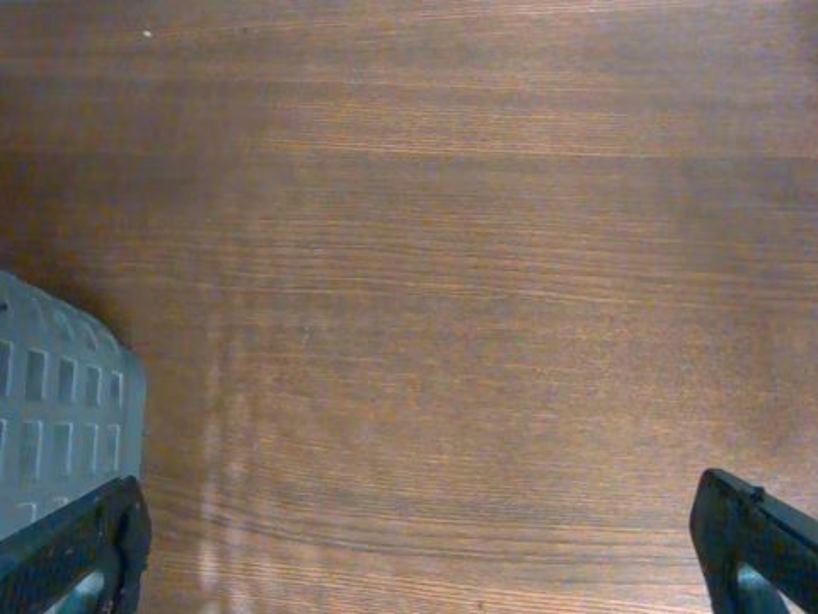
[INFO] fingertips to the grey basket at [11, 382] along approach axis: 13.4 cm.
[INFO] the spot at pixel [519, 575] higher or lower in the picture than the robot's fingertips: Lower.
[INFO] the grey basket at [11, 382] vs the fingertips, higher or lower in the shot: Higher.
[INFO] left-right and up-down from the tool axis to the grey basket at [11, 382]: 18.4 cm left / 6.5 cm down.
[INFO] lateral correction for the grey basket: Left.
